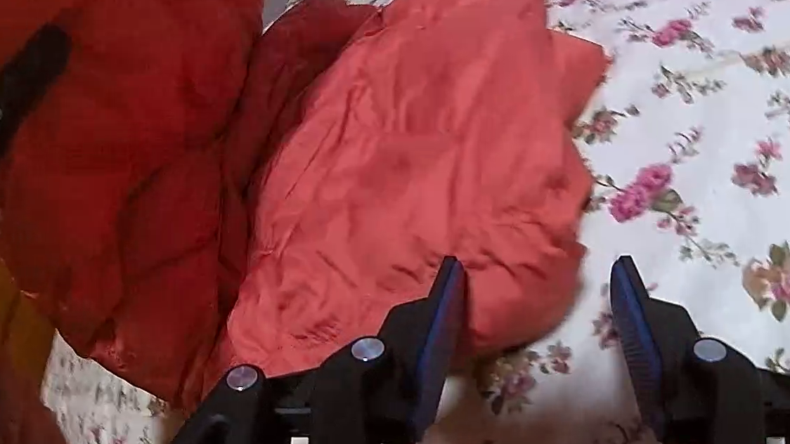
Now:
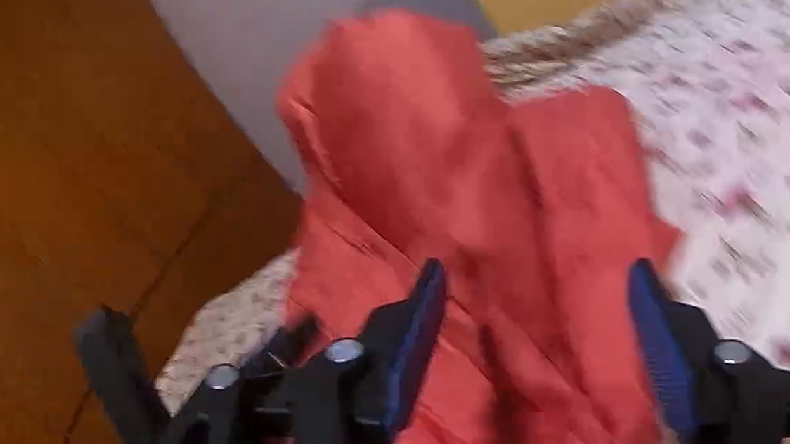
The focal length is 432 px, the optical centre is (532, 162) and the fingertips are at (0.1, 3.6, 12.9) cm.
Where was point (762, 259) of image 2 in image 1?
[708, 80]
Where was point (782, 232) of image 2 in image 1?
[730, 57]
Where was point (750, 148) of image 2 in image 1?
out of view
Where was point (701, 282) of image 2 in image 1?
[631, 101]
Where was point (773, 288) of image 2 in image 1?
[724, 107]
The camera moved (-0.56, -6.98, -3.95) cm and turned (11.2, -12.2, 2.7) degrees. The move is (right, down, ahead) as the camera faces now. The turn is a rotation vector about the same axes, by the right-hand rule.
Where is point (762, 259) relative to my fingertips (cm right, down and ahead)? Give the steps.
Match in image 1: (708, 80)
Lens distortion: too large to triangulate
Depth ≈ 24.0 cm
Right of the camera ≈ 14.5 cm
Down from the camera ≈ 6.1 cm
From the fingertips = (right, down, depth) − fingertips = (14.5, 6.1, 24.0) − (0.1, 3.6, 12.9) = (14.4, 2.5, 11.1) cm
Would the fingertips close on that exact spot? no
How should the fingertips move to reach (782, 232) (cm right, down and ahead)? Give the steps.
Match in image 1: (730, 57)
Lens distortion: too large to triangulate
Depth ≈ 24.5 cm
Right of the camera ≈ 16.3 cm
Down from the camera ≈ 4.5 cm
From the fingertips = (right, down, depth) − fingertips = (16.3, 4.5, 24.5) − (0.1, 3.6, 12.9) = (16.2, 0.9, 11.6) cm
Would the fingertips close on that exact spot? no
